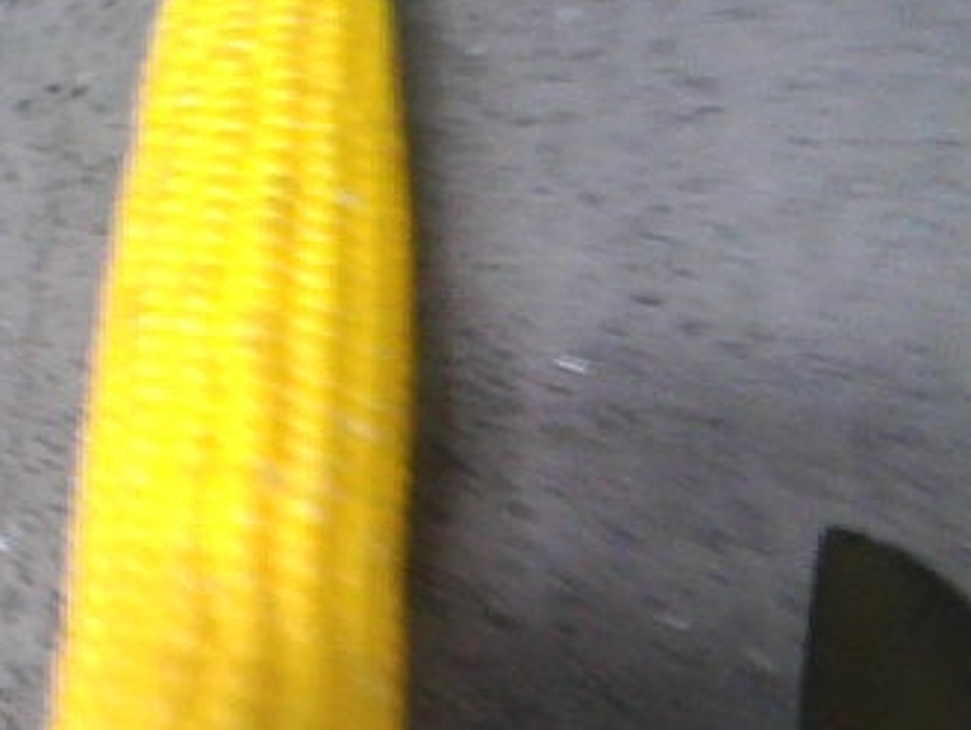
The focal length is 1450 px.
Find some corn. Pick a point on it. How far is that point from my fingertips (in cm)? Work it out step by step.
Where the fingertips would meet: at (351, 699), depth ≈ 11.7 cm
Corn: at (228, 666), depth ≈ 18.6 cm
Ahead = object depth - fingertip depth = 18.6 - 11.7 = 6.9 cm
Right of the fingertips ≈ -1.4 cm
Down from the fingertips ≈ 1.5 cm
Total distance = √(ahead² + right² + down²) = √(6.9² + (-1.4)² + 1.5²) = 7.2 cm
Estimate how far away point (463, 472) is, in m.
0.242
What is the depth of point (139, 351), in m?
0.206
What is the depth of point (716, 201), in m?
0.254
